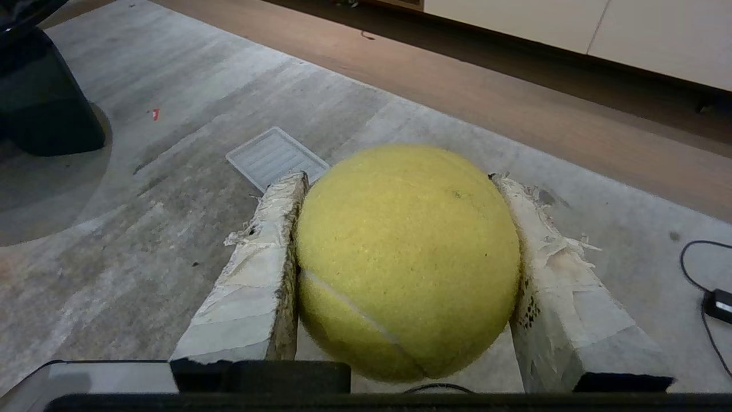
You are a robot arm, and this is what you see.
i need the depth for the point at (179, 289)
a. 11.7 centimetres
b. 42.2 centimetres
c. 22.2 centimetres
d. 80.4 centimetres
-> d. 80.4 centimetres
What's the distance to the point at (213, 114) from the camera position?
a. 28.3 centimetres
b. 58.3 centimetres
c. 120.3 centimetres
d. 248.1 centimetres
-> c. 120.3 centimetres
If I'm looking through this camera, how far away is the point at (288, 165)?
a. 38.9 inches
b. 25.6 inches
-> a. 38.9 inches
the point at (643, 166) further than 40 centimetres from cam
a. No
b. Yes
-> b. Yes
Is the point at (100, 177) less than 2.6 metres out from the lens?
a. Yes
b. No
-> a. Yes
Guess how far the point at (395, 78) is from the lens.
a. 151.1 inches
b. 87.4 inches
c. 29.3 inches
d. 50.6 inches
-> d. 50.6 inches
